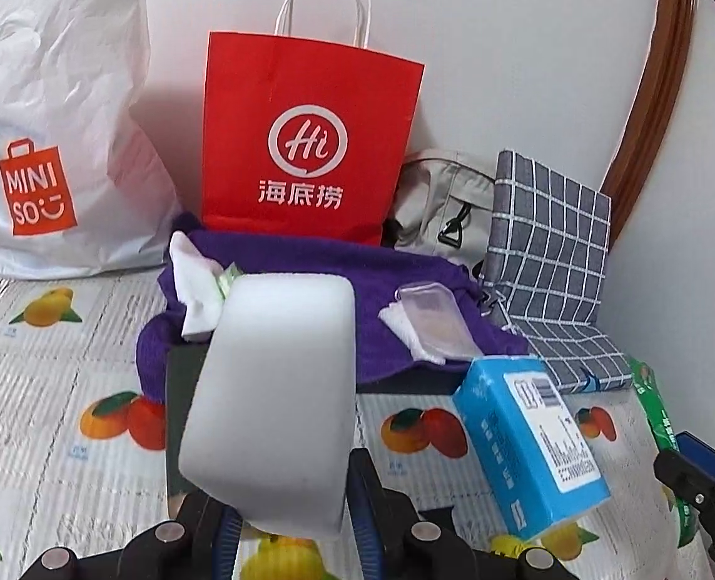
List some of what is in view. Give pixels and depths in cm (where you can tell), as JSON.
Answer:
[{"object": "fruit-print tablecloth", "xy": [7, 446], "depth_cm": 18.3}, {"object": "white Miniso bag", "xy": [64, 146], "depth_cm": 25.1}, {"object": "clear wipes pack", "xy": [427, 324]}, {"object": "red paper bag", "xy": [308, 140], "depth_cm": 39.9}, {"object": "white sponge block", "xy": [278, 395], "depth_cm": 9.0}, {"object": "blue carton", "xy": [528, 440], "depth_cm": 25.9}]

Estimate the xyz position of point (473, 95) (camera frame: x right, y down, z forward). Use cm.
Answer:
(18.3, -29.8, 51.3)

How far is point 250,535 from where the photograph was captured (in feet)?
0.656

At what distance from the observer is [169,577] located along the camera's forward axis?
5.3 cm

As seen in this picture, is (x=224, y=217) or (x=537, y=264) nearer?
(x=224, y=217)

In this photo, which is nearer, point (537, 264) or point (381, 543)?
point (381, 543)

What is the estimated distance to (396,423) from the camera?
0.313 metres

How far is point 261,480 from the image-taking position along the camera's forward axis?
7.7 centimetres

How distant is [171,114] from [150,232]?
177 millimetres

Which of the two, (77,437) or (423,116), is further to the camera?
(423,116)

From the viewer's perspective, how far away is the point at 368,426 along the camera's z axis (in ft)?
0.991

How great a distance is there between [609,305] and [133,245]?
32.68 inches

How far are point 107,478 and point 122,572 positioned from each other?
0.213m

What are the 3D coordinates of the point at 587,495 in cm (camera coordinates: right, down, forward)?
(18.8, 14.5, 23.0)

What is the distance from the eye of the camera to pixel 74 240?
1.016ft

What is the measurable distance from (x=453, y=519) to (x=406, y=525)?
22.0 cm

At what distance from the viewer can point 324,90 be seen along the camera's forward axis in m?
0.370

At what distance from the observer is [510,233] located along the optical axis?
17.42 inches
